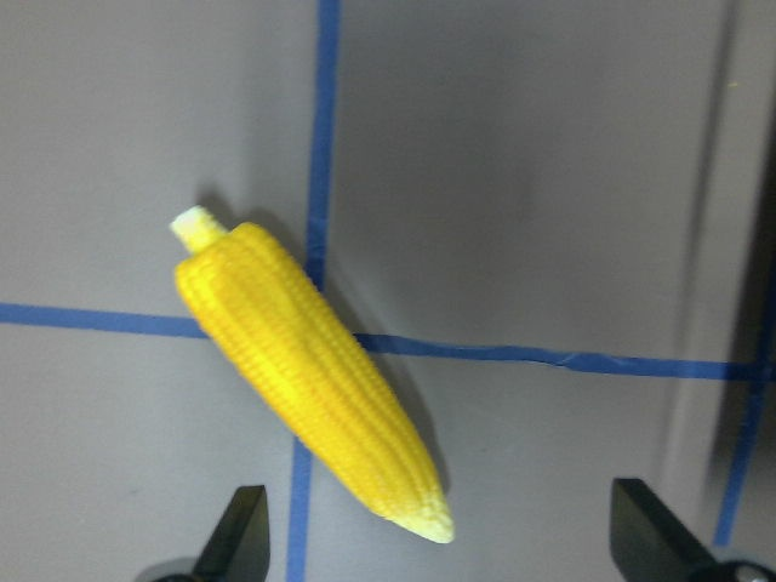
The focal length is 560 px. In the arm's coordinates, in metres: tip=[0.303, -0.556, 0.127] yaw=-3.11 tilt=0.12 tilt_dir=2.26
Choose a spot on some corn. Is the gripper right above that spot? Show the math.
Corn: at (309, 375)
Where the gripper would land: (395, 351)
Gap right in the picture ≈ -0.042 m
Gap up in the picture ≈ 0.001 m
Picture right, in the arm's axes = (cos(yaw), sin(yaw)) = (cos(-3.11), sin(-3.11)) = (-1.000, -0.032)
Picture up, in the arm's axes = (-sin(yaw), cos(yaw)) = (0.032, -1.000)
Move = gap right * picture right + gap up * picture up = -0.042 * (-1.000, -0.032) + 0.001 * (0.032, -1.000) = (0.042, 0.000) m
Target = tip + move = (0.303, -0.556) + (0.042, 0.000) = (0.345, -0.556) m
Length of the move = sqrt(0.042^2 + 0.000^2) = 0.042 m
Lined up (within 0.02 m)? 0.042 >= 0.02, so no
